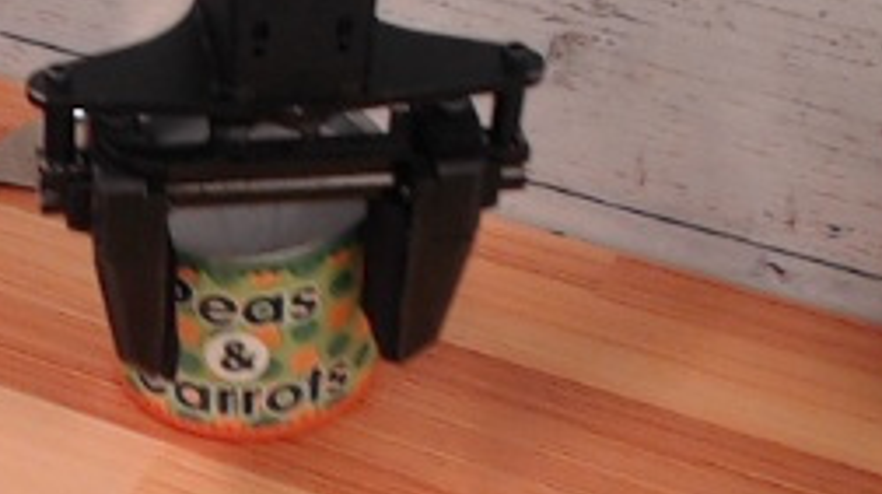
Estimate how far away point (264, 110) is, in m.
0.412
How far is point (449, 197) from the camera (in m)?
0.429
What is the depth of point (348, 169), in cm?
43.3
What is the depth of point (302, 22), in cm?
40.2
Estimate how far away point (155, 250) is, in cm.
42.7
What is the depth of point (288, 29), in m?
0.403
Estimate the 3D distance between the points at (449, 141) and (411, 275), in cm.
2.9
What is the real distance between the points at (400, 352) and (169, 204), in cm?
6.4
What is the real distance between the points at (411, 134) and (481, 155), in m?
0.018
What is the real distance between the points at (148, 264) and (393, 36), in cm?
6.8
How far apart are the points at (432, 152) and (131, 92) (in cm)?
6.3
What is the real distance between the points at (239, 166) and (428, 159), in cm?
3.9
